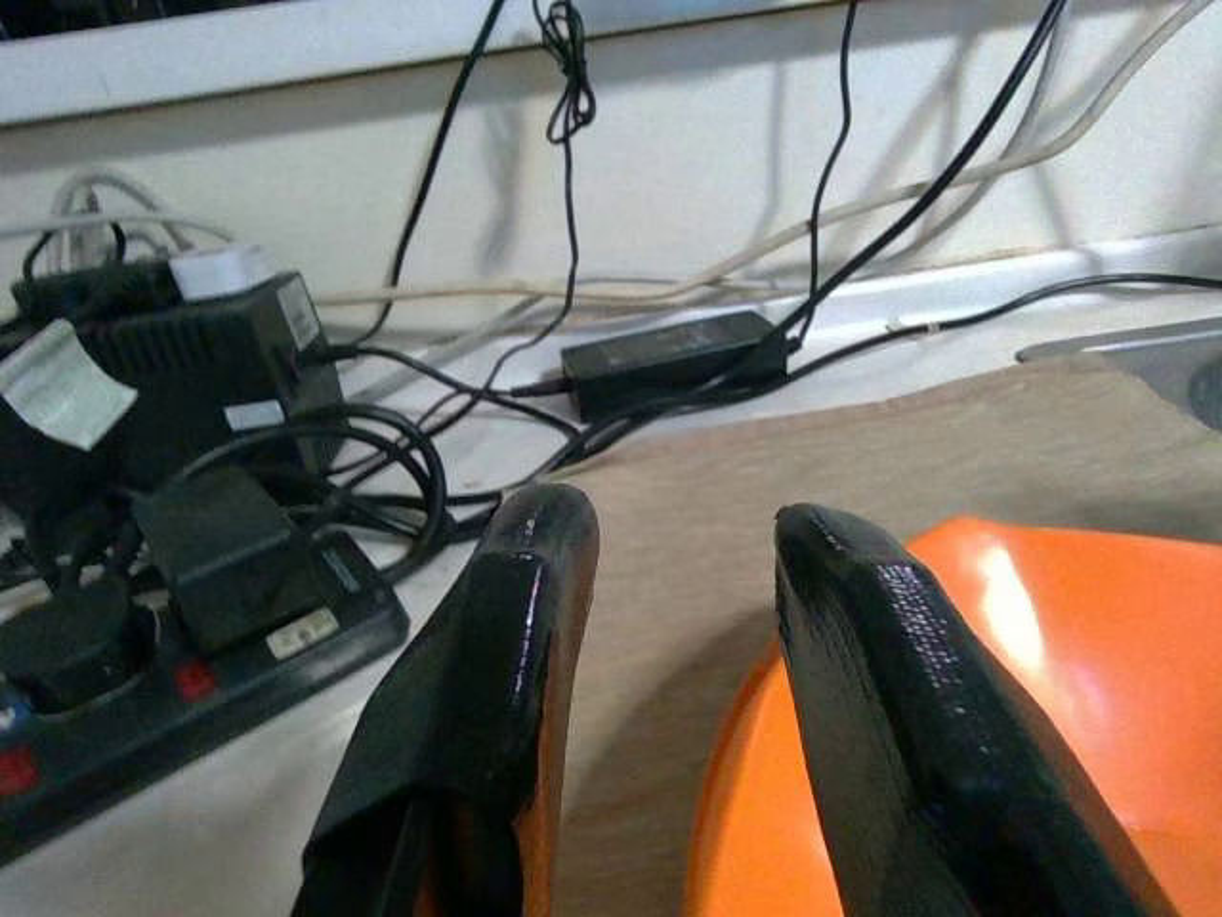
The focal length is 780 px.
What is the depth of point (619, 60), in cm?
44.3
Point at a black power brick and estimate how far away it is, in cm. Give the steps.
Pixel: (613, 373)
Edges: (568, 387), (784, 337)
Span in the image = √((784 − 568)² + (387 − 337)²) = 222 px
Real span ≈ 13.3 cm
Distance = focal length × real span ÷ span in the image = 780 × 13.3 ÷ 222 = 46.7 cm
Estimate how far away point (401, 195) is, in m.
0.463
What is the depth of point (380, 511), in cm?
36.8
